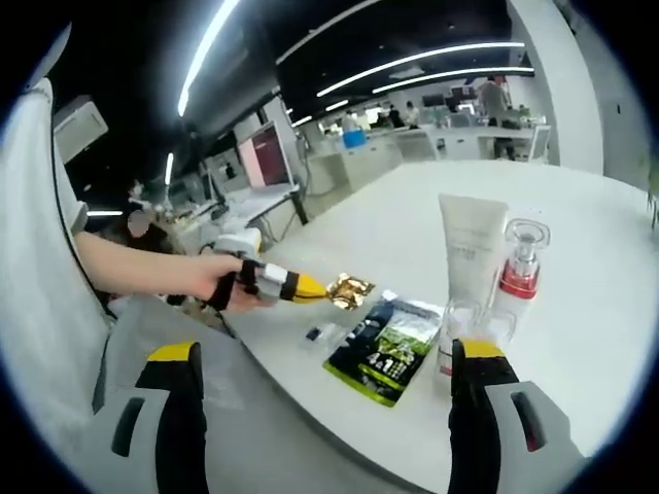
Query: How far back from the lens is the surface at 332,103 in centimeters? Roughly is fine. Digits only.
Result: 422
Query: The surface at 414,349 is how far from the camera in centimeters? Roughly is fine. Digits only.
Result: 24
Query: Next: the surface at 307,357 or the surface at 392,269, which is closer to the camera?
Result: surface at 307,357
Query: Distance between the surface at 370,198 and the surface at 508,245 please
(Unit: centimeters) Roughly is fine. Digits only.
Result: 69
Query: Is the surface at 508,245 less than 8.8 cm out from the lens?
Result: No
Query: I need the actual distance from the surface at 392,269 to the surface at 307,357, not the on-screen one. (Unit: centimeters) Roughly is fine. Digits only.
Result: 22
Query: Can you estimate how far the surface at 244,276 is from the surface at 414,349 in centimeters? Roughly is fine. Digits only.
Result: 25
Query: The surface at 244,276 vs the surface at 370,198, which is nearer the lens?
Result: surface at 244,276
